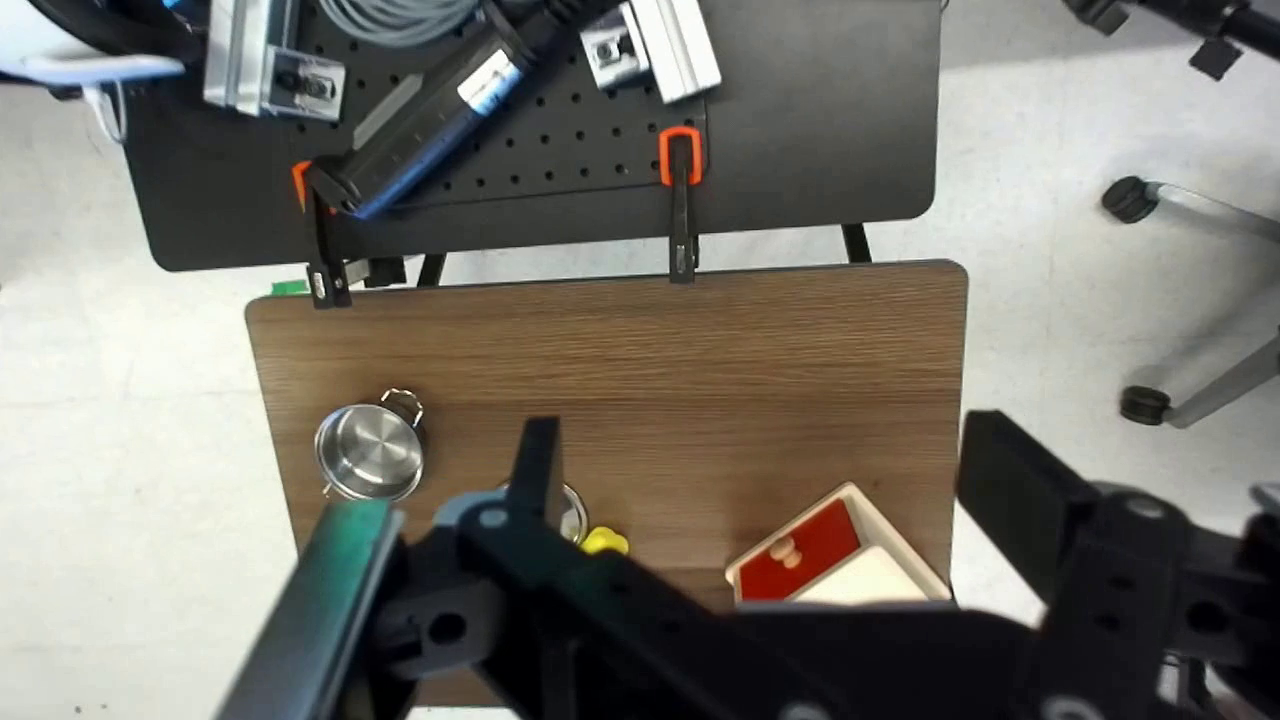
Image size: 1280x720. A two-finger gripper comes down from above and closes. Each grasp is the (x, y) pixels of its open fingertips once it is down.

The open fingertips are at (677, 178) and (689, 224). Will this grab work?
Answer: No

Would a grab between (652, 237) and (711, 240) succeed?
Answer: Yes

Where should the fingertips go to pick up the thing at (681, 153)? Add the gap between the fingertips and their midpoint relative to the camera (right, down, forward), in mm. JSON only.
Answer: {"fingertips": [[660, 201], [707, 200]], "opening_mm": 35, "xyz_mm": [29, -119, 539]}

